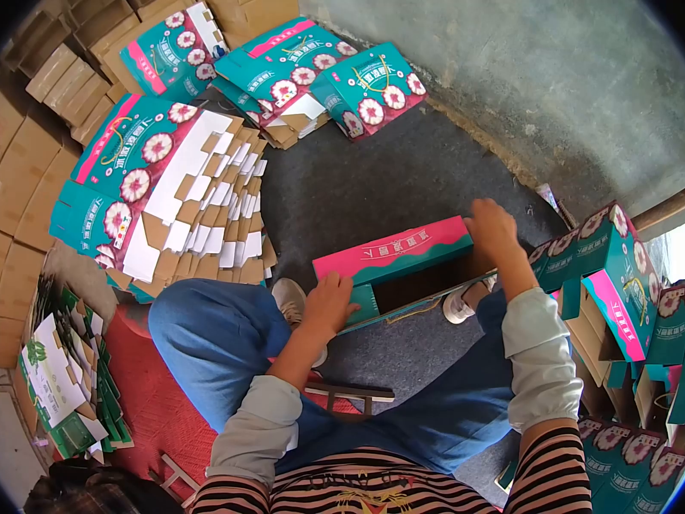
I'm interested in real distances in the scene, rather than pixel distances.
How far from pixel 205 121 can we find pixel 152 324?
1.817ft

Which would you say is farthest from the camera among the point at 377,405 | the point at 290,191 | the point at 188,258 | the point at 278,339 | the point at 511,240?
the point at 290,191

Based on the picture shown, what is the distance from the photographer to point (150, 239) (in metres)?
0.494

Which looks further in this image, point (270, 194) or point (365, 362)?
point (270, 194)

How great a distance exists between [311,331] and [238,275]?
0.352 meters

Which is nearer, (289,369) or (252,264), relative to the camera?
(289,369)

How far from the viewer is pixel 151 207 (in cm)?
49.6

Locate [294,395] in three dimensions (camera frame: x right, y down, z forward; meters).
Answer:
(-0.064, 0.184, 0.312)

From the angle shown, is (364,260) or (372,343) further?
(372,343)

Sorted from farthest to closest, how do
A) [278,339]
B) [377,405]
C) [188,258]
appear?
[377,405]
[188,258]
[278,339]

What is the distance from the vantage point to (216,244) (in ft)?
1.941

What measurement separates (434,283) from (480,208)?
1.321 ft

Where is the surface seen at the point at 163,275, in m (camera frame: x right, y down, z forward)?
(-0.414, 0.037, 0.506)

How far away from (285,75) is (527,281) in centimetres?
92.5

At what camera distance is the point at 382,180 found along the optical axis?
0.833 meters

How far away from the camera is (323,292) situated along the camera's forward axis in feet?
1.398

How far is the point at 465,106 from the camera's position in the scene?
32.57 inches

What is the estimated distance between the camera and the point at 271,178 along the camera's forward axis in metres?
0.834

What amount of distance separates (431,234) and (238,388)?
1.457 feet

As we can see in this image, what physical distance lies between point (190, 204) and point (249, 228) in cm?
18.5

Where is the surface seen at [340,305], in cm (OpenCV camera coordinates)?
(-0.3, 7.7, 41.6)

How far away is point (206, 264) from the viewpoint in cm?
57.7

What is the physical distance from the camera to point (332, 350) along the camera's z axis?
69.0 centimetres
